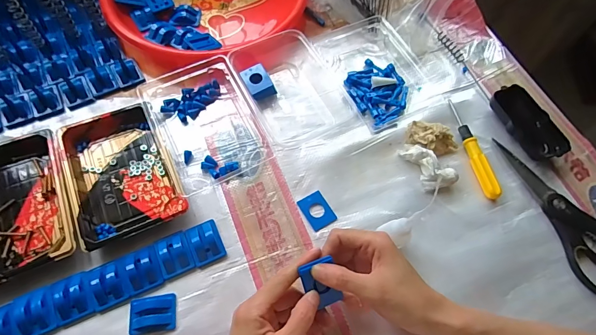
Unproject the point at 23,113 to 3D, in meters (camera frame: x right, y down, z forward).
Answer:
(-0.350, -0.069, 0.453)

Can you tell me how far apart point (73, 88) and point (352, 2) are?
1.365 feet

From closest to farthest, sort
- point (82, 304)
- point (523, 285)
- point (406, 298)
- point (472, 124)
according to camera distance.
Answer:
1. point (406, 298)
2. point (82, 304)
3. point (523, 285)
4. point (472, 124)

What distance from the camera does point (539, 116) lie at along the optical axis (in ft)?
1.561

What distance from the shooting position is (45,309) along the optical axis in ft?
1.132

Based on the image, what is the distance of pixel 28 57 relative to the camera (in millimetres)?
487

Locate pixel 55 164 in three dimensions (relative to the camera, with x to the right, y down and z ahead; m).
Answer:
(-0.275, -0.003, 0.402)

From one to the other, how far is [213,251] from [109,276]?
0.104m

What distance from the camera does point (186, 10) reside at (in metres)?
0.536

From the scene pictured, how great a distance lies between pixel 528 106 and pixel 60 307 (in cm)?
60.6

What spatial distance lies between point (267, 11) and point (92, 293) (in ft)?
1.485

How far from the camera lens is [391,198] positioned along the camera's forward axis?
432 millimetres

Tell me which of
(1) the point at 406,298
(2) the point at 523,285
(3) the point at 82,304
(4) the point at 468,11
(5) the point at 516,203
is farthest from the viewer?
(4) the point at 468,11

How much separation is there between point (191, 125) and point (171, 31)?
6.45 inches

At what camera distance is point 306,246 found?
396 mm

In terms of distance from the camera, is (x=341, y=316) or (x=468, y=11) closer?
(x=341, y=316)

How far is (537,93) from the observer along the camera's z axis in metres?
0.516

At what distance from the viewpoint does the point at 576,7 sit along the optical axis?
4.098ft

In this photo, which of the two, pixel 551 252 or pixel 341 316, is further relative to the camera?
pixel 551 252

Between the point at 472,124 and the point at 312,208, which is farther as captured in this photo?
the point at 472,124

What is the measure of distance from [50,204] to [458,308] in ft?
1.452

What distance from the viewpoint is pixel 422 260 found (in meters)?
0.405

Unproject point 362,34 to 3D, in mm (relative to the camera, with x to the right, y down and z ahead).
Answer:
(99, -205, 550)
